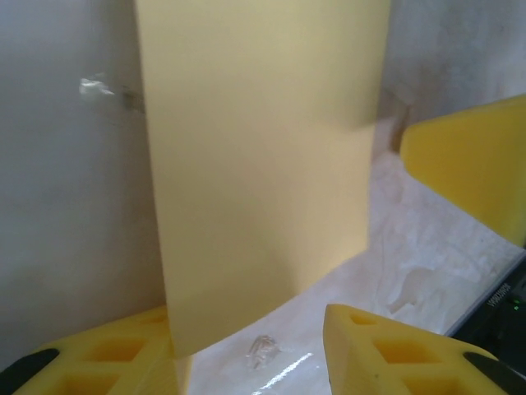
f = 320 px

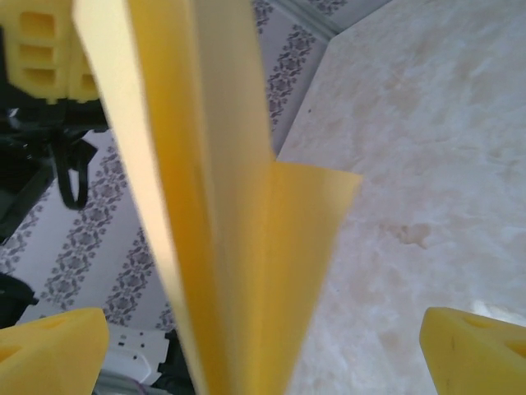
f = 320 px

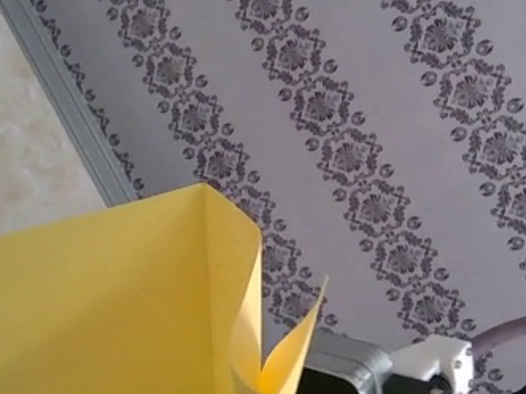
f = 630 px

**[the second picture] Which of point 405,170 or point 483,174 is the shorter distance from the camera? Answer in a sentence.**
Looking at point 405,170 and point 483,174, what sits nearer the lens is point 483,174.

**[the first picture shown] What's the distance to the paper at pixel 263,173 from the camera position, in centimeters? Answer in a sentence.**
From the look of it, the paper at pixel 263,173 is 9.5cm from the camera.

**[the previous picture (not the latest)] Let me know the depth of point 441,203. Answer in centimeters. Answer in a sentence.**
The z-distance from the camera to point 441,203 is 33.9cm.

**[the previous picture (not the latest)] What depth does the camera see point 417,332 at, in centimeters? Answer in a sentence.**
Point 417,332 has a depth from the camera of 30.2cm.

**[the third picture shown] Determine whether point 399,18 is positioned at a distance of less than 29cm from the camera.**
no

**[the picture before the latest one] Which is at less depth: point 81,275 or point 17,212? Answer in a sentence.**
Of point 81,275 and point 17,212, the one in front from the camera's view is point 17,212.

